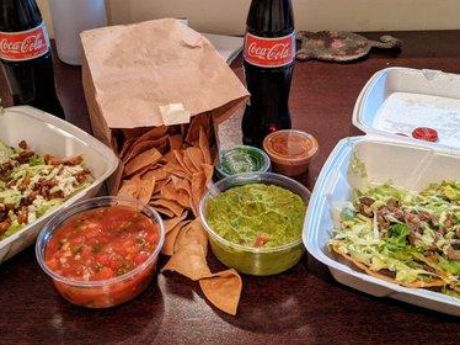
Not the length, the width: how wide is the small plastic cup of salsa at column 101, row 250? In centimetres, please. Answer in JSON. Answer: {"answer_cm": 10.9}
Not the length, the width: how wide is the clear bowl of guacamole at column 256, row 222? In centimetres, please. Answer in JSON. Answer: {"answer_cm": 9.7}
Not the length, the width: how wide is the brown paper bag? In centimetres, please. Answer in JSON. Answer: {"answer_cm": 15.1}
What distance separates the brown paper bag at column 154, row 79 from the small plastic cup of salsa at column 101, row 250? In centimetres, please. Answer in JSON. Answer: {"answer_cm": 18.3}
